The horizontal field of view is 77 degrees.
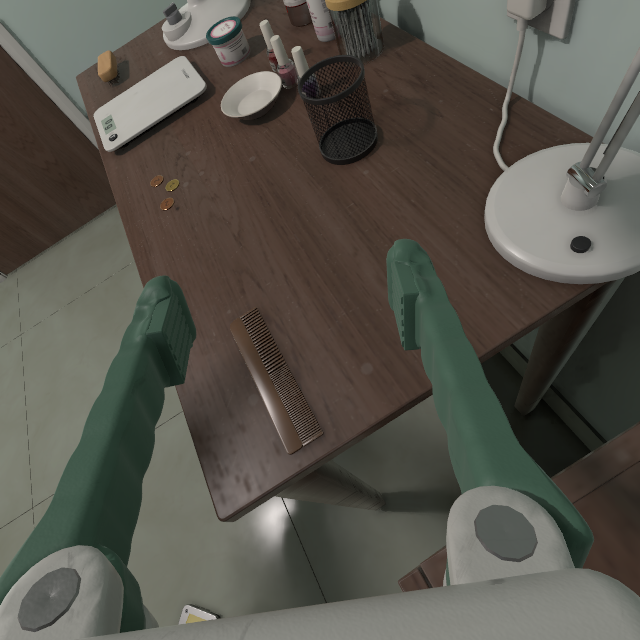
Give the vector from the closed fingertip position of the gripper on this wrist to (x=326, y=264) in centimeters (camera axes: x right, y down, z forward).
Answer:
(2.2, -5.4, 29.9)

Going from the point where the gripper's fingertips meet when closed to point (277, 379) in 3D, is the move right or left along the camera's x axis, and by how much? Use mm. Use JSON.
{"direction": "left", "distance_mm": 31}

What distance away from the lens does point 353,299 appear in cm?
44.1

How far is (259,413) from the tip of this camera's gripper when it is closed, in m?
0.265

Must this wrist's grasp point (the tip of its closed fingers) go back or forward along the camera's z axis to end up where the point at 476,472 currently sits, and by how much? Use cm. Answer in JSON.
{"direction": "back", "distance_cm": 9.5}

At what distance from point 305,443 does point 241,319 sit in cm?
16.8

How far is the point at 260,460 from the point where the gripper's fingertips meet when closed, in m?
0.264

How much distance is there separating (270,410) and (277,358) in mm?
57

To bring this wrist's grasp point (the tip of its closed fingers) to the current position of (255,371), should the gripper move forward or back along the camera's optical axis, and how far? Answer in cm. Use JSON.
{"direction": "forward", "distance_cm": 25.7}

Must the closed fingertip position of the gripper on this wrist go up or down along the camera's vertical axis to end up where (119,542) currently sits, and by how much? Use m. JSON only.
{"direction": "down", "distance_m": 0.062}

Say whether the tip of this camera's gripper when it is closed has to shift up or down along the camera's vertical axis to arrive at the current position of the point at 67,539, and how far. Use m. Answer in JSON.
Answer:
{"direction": "down", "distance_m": 0.055}

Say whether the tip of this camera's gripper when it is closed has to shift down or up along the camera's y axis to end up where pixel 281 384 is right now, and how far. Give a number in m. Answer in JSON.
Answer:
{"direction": "down", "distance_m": 0.079}

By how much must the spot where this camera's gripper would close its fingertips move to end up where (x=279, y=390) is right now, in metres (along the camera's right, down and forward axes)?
(-0.028, 0.085, 0.238)

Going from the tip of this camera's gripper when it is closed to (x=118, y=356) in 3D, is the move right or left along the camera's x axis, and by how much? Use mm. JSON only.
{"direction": "left", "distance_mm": 52}

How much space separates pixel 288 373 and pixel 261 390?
3.3 cm

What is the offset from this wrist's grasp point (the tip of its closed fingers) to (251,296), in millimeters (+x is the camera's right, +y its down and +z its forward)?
(-69, -17, 311)

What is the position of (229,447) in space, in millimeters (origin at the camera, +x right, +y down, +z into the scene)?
(-92, 129, 406)

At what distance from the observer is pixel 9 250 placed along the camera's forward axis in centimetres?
193.2

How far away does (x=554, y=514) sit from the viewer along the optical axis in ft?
0.231

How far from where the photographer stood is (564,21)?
0.402 meters
